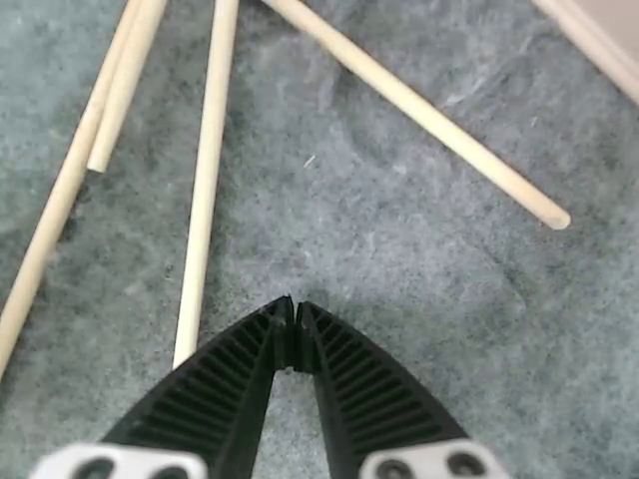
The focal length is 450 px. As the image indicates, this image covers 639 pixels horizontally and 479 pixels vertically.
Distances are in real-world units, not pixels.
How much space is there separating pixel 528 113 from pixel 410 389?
0.085m

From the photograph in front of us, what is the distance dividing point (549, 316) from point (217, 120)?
110 mm

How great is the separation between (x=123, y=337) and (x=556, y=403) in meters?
0.128

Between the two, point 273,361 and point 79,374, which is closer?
point 273,361

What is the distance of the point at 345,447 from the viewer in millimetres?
79

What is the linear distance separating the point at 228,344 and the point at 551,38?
0.118 meters

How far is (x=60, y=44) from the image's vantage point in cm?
12.2

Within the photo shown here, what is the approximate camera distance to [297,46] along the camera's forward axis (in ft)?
0.403

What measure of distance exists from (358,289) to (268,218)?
33 mm

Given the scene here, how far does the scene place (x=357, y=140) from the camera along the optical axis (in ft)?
0.413

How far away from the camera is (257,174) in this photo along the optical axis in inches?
4.98

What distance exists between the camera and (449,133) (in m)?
0.125

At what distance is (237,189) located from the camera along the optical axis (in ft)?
0.416

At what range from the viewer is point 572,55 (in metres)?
0.125

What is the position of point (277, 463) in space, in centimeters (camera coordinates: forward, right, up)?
(13.4, -1.6, -6.6)

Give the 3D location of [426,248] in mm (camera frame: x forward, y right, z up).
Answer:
(129, 28, -3)

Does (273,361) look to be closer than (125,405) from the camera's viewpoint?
Yes

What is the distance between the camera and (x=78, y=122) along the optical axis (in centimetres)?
12.4

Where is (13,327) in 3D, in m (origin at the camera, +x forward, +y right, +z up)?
(0.126, -0.089, -0.025)
